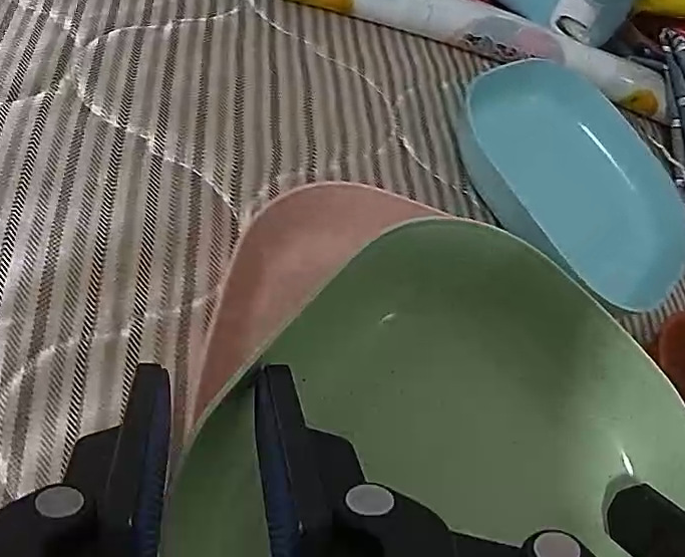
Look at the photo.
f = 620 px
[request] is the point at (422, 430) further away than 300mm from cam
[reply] No.
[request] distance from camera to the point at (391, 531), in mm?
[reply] Close to 77mm.
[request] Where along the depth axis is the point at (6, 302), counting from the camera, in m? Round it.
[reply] It's roughly 0.17m from the lens.
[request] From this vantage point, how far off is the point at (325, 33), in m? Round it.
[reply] About 0.30m.
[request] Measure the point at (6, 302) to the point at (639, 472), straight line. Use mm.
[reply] ~205mm
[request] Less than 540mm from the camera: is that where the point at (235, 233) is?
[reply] Yes.
